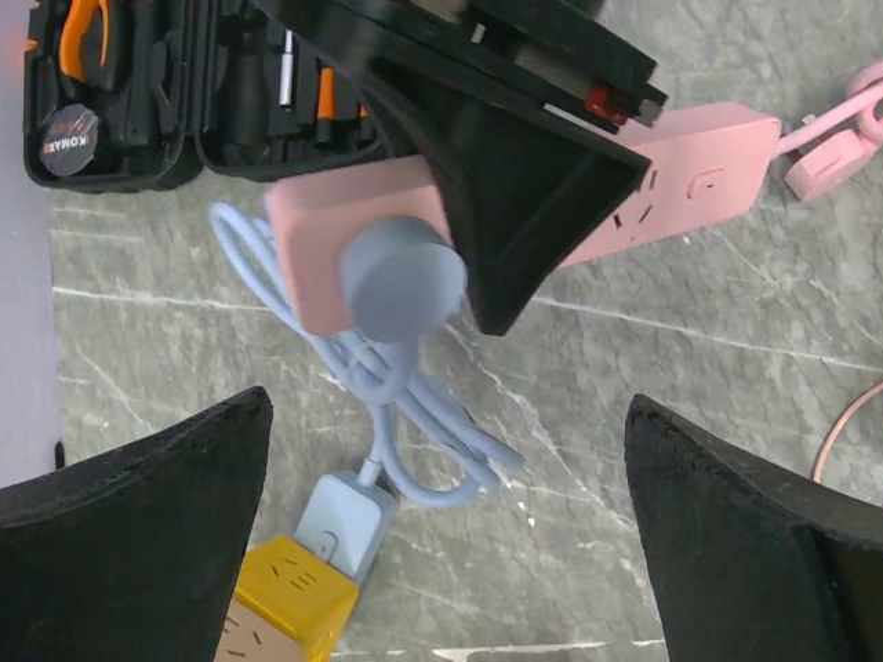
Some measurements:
In a depth map where nearer surfaces are rendered brighter, which of the plug near (400, 273) or the yellow cube adapter near (282, 621) would appear darker? Return JSON. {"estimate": "the yellow cube adapter"}
To drag the yellow cube adapter near (282, 621) away from the centre of the photo, which way should it be pulled, right or left? Return JSON. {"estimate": "left"}
To focus on the plug near (400, 273) instead of the yellow cube adapter near (282, 621), should a photographer set the lens farther or nearer? Return JSON. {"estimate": "nearer"}
In normalised coordinates running from -1 at the right edge to +1 at the left edge, is the yellow cube adapter near (282, 621)'s horizontal coordinate negative or positive? Return JSON. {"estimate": "positive"}
